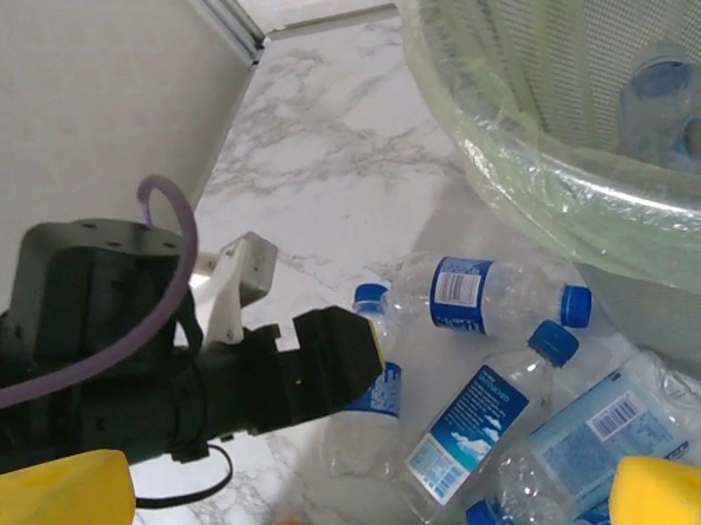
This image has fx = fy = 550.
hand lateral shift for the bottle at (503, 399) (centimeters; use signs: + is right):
8.5
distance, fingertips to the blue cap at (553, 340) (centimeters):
31.1
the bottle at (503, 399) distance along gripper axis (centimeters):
22.4
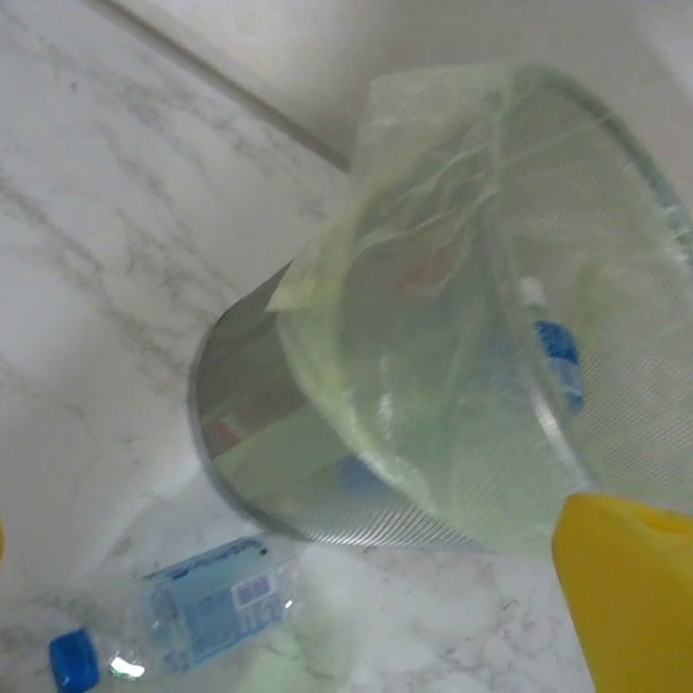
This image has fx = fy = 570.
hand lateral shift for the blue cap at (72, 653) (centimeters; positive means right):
-11.1
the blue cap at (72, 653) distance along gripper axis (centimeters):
11.1
